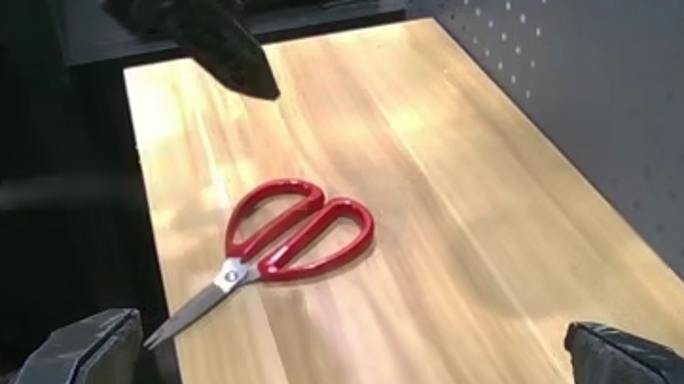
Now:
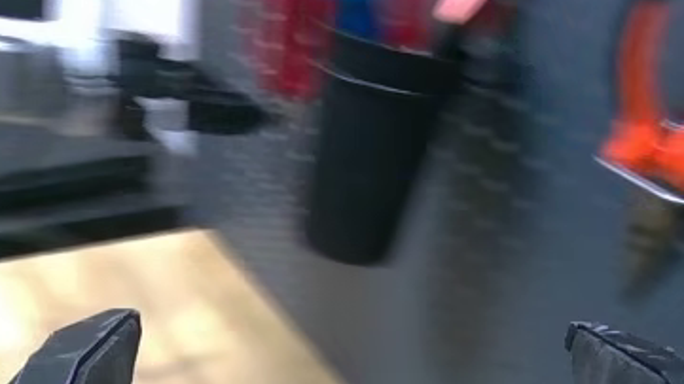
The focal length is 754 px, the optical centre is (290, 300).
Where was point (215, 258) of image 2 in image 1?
[434, 51]
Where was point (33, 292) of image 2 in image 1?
hidden
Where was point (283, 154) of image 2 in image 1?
out of view
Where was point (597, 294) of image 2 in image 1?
out of view
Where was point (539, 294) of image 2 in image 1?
out of view
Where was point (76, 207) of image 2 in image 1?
[280, 16]
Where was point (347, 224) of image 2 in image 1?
out of view
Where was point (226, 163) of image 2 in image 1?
out of view
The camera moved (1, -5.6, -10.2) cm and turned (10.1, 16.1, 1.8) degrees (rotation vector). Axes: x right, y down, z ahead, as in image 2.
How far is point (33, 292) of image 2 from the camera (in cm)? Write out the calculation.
Same point in image 1: hidden, so can't triangulate
Estimated depth ~ 70.4 cm
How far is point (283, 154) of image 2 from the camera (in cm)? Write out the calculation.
Same point in image 1: out of view, so can't triangulate
Estimated depth ~ 65.3 cm
